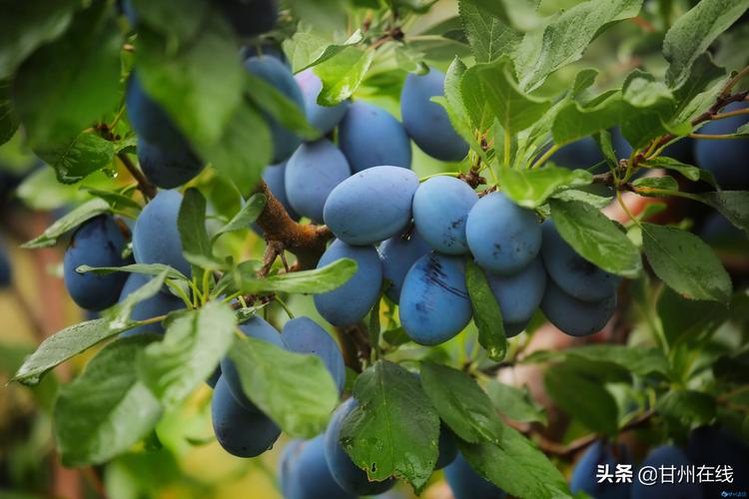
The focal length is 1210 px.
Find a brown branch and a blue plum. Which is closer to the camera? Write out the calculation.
Brown branch: pixel (292, 232), depth ≈ 65.4 cm
Blue plum: pixel (289, 91), depth ≈ 54.0 cm
Comparison: 54.0 < 65.4
Answer: blue plum
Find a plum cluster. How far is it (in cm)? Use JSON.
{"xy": [443, 255], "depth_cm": 61.1}
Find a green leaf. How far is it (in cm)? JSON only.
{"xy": [105, 406], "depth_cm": 51.9}
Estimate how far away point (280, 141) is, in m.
0.53
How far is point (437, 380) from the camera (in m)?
0.66
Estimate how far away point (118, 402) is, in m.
0.52
